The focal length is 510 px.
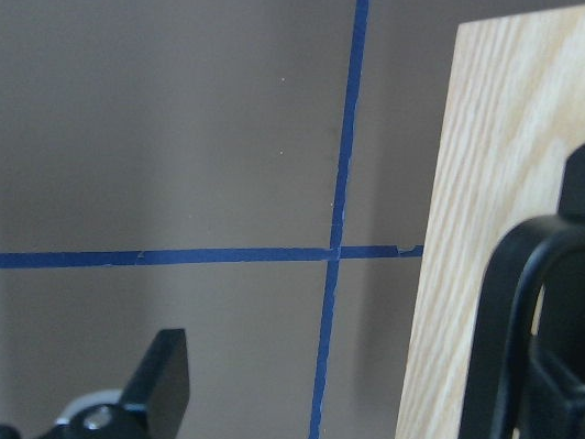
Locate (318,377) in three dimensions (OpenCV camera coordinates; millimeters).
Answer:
(21, 127, 412)

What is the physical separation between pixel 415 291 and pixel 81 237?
25.5 cm

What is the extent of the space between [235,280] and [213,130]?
106mm

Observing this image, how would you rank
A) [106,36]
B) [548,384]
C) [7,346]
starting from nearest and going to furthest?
[548,384], [106,36], [7,346]

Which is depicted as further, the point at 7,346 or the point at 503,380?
the point at 7,346

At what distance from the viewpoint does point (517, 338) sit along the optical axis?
0.419 ft

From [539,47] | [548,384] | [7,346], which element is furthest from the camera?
[7,346]

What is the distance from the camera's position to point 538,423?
0.117 metres

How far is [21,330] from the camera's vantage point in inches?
12.96

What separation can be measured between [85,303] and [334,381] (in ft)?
0.664

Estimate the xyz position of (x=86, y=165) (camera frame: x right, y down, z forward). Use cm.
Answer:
(-12.6, -3.3, 31.6)

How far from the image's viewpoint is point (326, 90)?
35.2 centimetres

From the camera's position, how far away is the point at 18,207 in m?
0.310

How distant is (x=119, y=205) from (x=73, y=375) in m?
0.121

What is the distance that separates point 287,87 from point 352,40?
0.056 meters

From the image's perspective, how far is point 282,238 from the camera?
370 millimetres

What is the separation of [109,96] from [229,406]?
239mm

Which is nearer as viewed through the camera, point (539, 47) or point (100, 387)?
point (539, 47)

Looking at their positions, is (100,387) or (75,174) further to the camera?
(100,387)

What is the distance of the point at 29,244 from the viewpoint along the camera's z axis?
31.8 cm

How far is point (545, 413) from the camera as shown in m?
0.113

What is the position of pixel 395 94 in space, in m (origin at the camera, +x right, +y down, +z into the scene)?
(0.074, -0.090, 0.369)

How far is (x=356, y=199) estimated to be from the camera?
1.252 ft
